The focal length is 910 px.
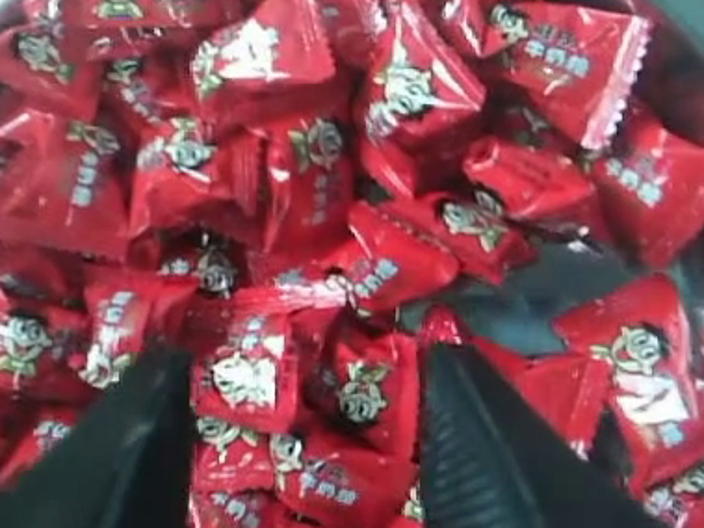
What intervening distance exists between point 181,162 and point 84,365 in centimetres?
5.3

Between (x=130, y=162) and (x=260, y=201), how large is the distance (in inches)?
1.56

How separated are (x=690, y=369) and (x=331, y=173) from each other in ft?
0.299

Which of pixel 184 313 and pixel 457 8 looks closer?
pixel 457 8

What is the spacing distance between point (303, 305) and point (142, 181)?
0.163 ft

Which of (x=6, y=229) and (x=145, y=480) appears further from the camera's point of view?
(x=6, y=229)

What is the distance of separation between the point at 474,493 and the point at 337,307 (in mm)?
127

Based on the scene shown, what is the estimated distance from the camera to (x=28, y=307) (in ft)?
0.728

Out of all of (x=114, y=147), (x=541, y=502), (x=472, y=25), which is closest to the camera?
(x=541, y=502)

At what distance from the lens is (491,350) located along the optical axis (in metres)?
0.220

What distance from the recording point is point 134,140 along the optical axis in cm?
23.8

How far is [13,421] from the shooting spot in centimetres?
22.5

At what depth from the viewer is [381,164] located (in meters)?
0.216

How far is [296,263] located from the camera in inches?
9.05

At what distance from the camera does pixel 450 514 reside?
0.343ft

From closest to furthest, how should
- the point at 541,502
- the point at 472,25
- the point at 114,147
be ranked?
the point at 541,502 → the point at 472,25 → the point at 114,147

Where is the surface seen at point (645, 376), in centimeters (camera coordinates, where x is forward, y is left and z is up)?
(21.0, -6.5, -2.4)

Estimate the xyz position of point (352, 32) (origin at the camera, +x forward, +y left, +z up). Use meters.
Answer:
(0.215, 0.000, 0.055)

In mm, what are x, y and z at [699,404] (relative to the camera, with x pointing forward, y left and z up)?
(207, -75, -30)

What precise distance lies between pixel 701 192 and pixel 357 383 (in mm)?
87

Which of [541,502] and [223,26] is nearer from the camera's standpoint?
[541,502]

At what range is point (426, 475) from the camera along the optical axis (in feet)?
0.384

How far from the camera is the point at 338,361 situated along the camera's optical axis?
0.717 feet
